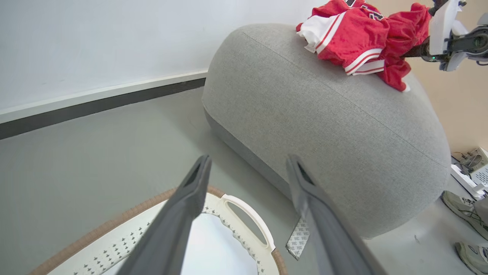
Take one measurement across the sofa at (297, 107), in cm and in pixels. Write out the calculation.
Physical span ≈ 53.5 cm
Edges: (211, 62), (445, 186)
Span in pixels = √((445 - 211)² + (186 - 62)²) = 265 px
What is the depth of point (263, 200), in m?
0.520
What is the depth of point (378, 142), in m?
0.318
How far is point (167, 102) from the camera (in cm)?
65.4
